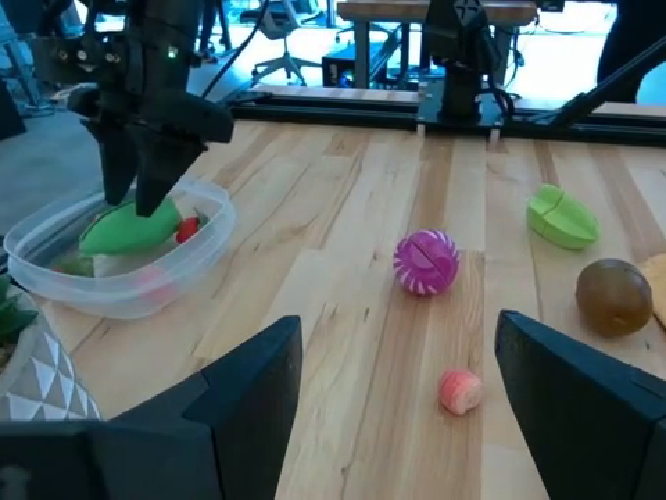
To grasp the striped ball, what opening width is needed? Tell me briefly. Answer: Roughly 52mm.
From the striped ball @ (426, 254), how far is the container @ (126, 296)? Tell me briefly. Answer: Around 233mm, point to point.
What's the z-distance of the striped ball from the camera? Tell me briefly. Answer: 365mm or so.
